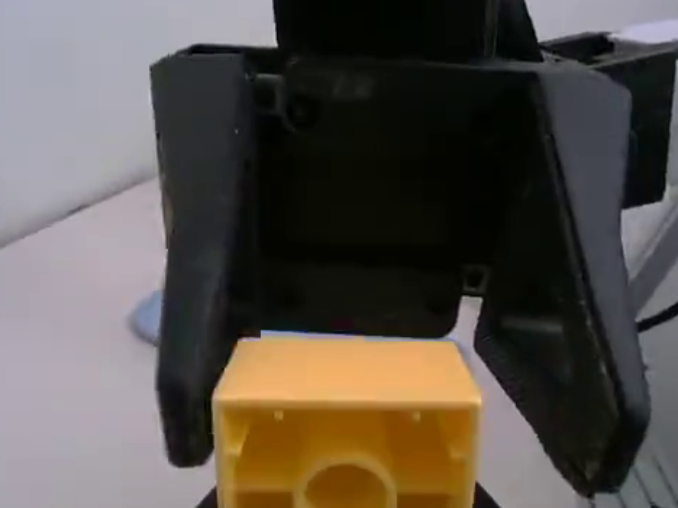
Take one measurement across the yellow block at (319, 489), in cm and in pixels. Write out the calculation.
Real size ≈ 3.1 cm
Opposite edges: (218, 489), (473, 489)
Size in the image = 473 - 218 = 255 px
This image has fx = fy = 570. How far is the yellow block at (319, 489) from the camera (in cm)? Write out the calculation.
Depth = focal length × real size / size in the image = 570 × 3.1 / 255 = 6.9 cm
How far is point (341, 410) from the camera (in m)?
0.066
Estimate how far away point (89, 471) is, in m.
0.405
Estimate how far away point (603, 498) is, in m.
0.579
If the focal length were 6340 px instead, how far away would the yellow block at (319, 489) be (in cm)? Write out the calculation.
Depth = focal length × real size / size in the image = 6340 × 3.1 / 255 = 77.1 cm
